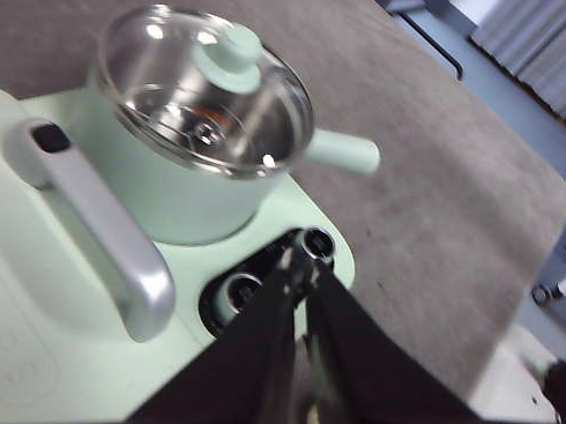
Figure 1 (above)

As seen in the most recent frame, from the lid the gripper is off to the right.
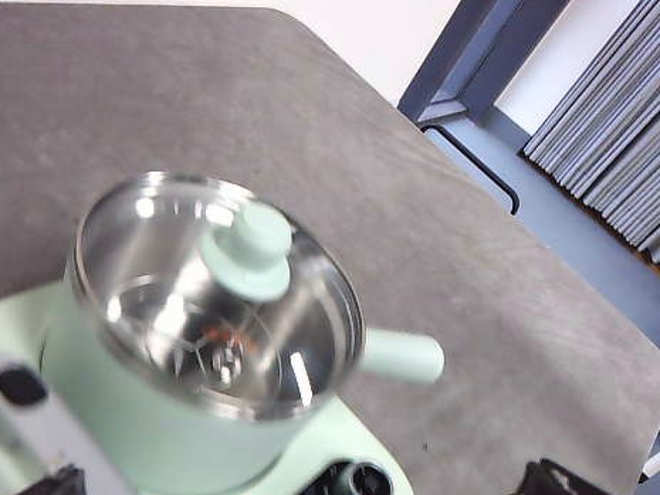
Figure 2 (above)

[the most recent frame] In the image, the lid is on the left.
